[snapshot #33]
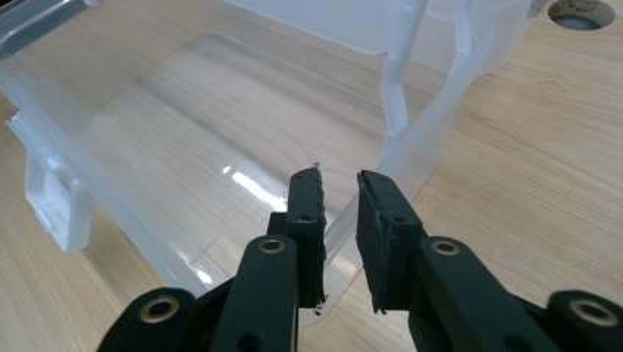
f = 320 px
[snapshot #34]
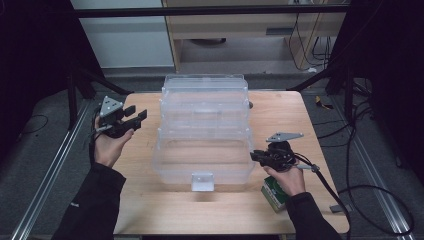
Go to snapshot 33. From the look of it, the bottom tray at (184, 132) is 287 millimeters from the camera.
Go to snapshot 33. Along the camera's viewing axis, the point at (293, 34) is 337 millimeters out.
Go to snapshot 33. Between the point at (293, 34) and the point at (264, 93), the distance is 87 millimeters.
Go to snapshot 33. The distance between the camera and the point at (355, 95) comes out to 276 millimeters.
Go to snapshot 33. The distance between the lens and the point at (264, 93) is 297 millimeters.
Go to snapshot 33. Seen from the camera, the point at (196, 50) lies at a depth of 351 millimeters.
